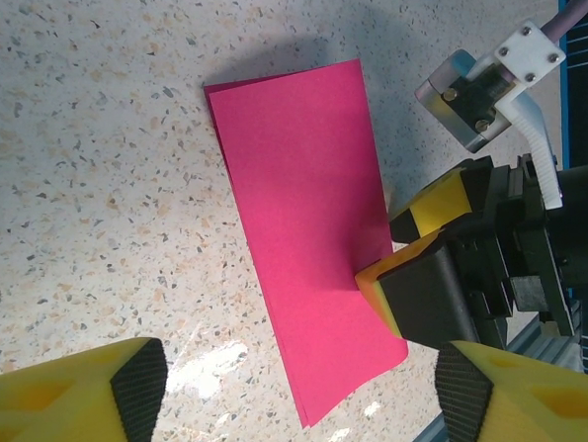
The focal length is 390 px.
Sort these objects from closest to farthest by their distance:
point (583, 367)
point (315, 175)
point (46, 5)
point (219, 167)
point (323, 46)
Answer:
point (46, 5)
point (219, 167)
point (315, 175)
point (323, 46)
point (583, 367)

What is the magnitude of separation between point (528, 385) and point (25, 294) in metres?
0.147

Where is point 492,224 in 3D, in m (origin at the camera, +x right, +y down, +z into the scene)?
(0.080, 0.002, 0.154)

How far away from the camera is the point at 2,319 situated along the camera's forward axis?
12.7cm

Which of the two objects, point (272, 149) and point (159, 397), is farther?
point (272, 149)

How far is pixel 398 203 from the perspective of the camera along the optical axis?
0.275 m

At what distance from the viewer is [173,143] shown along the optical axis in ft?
0.536

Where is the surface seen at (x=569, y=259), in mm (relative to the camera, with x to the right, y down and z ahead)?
(120, 17, 166)

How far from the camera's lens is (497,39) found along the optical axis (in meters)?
0.385

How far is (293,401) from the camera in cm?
21.3

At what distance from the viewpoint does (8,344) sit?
0.128 metres

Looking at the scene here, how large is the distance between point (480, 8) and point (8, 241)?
413mm

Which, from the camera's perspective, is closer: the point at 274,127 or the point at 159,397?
the point at 159,397

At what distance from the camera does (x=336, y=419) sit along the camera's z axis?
23.7 centimetres

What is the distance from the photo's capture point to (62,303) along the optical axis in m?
0.138

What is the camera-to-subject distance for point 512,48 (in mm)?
143

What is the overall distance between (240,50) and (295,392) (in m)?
0.181

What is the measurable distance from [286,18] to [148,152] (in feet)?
0.351

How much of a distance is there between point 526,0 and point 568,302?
42.2 centimetres

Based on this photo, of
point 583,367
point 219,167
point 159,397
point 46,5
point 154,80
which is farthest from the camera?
point 583,367

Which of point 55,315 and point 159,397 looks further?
point 55,315

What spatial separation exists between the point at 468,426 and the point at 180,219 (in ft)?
0.427

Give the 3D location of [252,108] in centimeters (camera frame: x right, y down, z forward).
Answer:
(-1.9, -5.2, 17.8)
